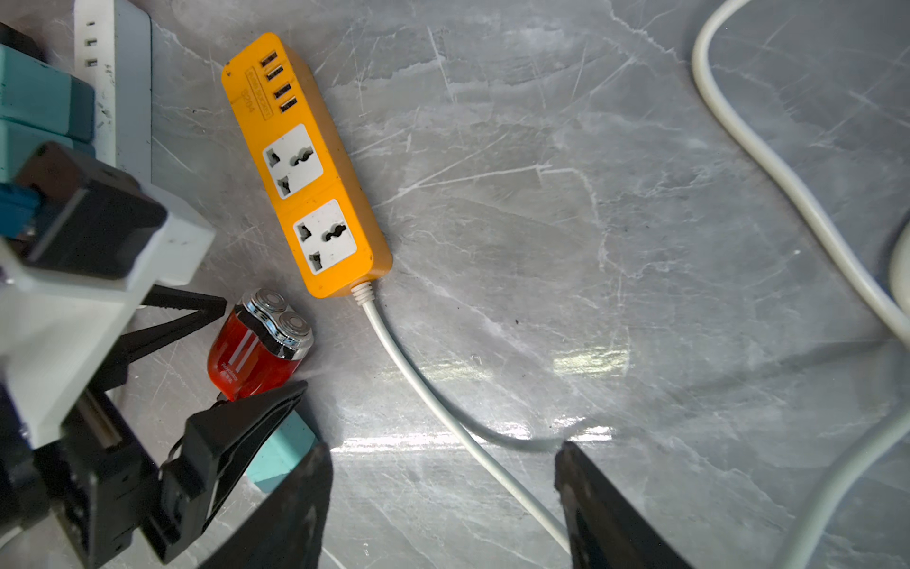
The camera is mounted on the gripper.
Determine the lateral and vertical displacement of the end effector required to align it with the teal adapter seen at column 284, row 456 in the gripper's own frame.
Left: 104 mm, down: 98 mm
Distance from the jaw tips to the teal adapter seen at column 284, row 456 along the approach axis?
Approximately 71 mm
